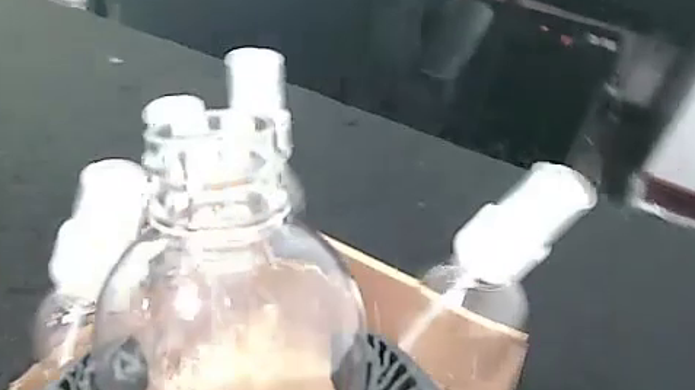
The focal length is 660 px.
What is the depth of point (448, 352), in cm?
24.7
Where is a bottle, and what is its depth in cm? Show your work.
Pixel: (230, 306)
Endpoints: (95, 337), (353, 359)
Size in the image = √((353 - 95)² + (359 - 337)²) = 259 px
Real size ≈ 4.4 cm
Depth = focal length × real size / size in the image = 660 × 4.4 / 259 = 11.2 cm
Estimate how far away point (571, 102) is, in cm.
131.8
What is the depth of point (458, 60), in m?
0.778
